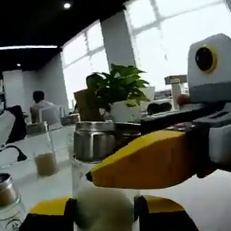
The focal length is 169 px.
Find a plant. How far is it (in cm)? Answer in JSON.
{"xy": [123, 85], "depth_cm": 95.1}
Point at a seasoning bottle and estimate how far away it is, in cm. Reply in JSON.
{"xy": [104, 219], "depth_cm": 8.8}
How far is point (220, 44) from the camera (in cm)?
10.9
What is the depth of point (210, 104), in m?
0.137
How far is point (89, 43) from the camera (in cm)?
339.5
